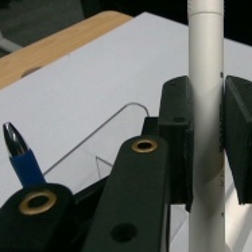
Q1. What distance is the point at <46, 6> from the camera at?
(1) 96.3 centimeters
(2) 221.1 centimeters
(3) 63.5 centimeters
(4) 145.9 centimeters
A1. 2

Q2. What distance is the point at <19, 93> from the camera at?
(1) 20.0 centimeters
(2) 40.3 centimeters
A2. 2

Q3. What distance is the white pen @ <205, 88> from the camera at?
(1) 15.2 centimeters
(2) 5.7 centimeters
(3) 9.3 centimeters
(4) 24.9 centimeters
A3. 3

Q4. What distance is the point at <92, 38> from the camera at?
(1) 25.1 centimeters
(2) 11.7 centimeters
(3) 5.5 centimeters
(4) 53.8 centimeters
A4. 4

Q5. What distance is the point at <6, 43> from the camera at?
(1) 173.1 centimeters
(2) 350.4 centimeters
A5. 1

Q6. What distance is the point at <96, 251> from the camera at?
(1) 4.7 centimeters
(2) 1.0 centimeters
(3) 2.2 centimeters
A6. 1

